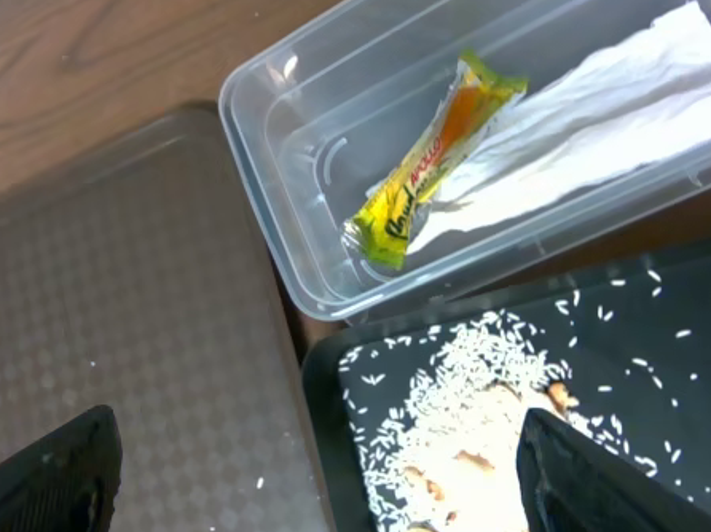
Question: How far ahead of the fingertips, along the approach axis, is the white napkin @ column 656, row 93 (cm)?
Answer: 20.7

Question: Check whether the snack wrapper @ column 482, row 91 sits less than 13 centimetres away from the jaw tips. True or false?
Answer: false

Question: Forward distance along the gripper's pointing direction, fingertips to the tray @ column 106, row 305 (cm)?
Answer: 25.7

Question: Vertically, in the gripper's view, how far is the white napkin from the jaws' center line (cm)?
Answer: up by 4.1

Question: Should the hand be moved left or right to match up with the tray @ column 106, row 305?
Answer: left

Question: Horizontally speaking, is the white napkin right of the tool tip? True or false?
Answer: true

